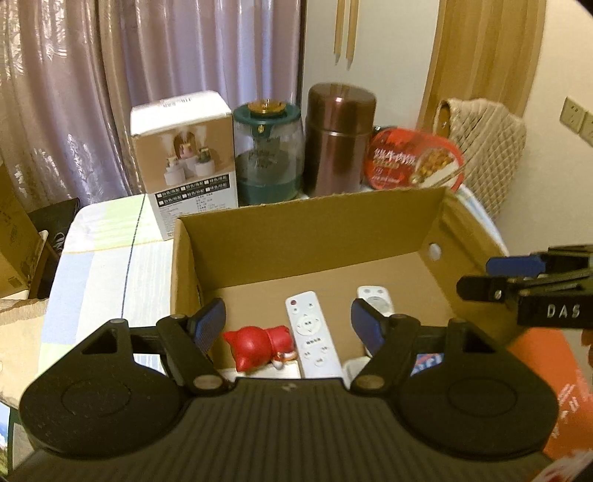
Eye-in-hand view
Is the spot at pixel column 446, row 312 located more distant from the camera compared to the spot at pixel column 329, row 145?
no
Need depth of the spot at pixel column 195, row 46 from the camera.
Estimated at 91.0 cm.
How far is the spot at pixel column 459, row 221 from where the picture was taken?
Close to 30.0 cm.
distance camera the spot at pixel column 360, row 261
Around 38.0 cm.
